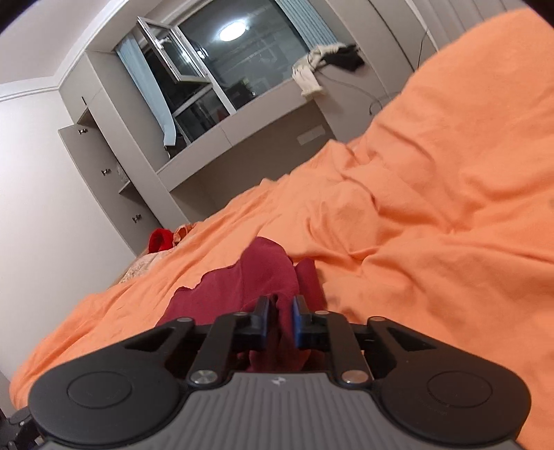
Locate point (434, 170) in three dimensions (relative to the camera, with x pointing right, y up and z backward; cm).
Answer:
(19.0, 9.0, -26.6)

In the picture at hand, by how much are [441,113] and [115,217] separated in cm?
241.1

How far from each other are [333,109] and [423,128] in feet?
4.798

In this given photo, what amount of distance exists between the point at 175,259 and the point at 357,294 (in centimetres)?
61.6

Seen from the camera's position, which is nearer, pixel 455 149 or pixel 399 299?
pixel 399 299

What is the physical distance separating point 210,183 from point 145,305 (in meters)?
2.070

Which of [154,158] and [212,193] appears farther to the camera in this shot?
[212,193]

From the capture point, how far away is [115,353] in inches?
2.31

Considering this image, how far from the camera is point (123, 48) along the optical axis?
66.92 inches

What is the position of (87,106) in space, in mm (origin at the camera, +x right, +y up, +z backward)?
(-1813, 1287, -1655)

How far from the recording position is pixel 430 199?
0.259 meters

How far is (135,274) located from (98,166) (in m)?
1.582

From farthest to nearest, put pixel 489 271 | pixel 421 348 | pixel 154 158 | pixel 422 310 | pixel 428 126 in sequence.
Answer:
pixel 154 158 → pixel 428 126 → pixel 422 310 → pixel 489 271 → pixel 421 348

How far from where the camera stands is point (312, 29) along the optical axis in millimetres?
1587

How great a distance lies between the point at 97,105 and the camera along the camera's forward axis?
5.390 feet

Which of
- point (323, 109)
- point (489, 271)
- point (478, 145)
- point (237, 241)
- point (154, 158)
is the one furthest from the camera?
point (154, 158)

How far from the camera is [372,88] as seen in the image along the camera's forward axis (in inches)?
56.10

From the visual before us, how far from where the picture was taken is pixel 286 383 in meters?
0.058

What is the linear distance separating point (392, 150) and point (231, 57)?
253.8 centimetres

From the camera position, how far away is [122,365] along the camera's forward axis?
55mm

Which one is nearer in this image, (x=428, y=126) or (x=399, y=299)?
(x=399, y=299)

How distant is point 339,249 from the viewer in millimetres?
311

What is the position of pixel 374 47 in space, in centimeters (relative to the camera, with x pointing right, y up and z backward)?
(64.3, 133.0, -127.9)
